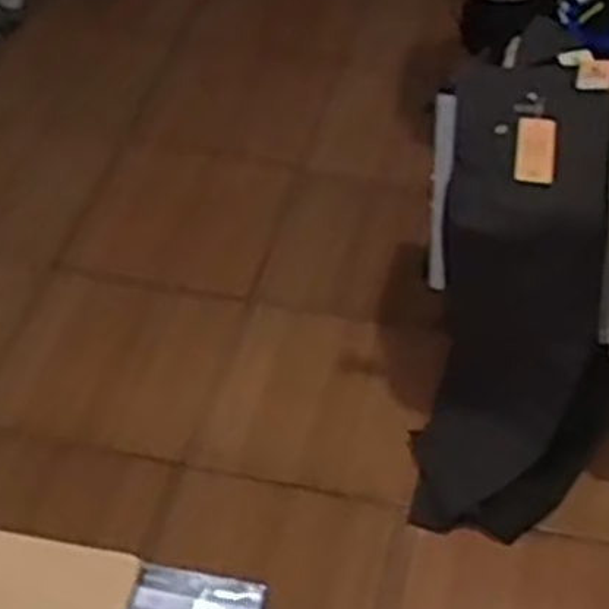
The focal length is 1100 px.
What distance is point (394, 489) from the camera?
1859 millimetres

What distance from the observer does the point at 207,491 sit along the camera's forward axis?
1865 millimetres

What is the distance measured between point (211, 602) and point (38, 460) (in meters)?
1.336

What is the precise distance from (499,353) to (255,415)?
438 mm

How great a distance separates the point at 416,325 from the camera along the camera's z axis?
7.317 ft

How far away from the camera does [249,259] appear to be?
7.104ft

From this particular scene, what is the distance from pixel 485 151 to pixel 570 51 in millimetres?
249

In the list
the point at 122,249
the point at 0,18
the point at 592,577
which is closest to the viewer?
the point at 592,577

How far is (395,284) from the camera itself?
2.225 meters

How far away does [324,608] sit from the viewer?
178.0 cm

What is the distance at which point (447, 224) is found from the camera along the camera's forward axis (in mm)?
1646

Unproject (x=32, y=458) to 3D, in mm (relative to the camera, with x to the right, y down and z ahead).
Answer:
(-461, 266, 1932)

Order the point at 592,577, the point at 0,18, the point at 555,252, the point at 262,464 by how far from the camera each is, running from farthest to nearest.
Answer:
1. the point at 0,18
2. the point at 262,464
3. the point at 592,577
4. the point at 555,252

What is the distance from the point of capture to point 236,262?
7.107ft

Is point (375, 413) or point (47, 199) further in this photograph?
point (47, 199)

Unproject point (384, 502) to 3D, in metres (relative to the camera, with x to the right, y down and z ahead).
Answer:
(0.135, 0.337, 1.847)

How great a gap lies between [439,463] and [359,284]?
484mm

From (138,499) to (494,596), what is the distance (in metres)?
0.619

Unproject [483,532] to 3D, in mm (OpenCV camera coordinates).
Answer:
(297, 378, 1789)

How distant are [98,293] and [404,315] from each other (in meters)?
0.610

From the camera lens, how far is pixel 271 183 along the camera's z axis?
2203mm

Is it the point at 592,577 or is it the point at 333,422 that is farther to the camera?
the point at 333,422

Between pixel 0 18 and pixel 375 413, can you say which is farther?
pixel 0 18
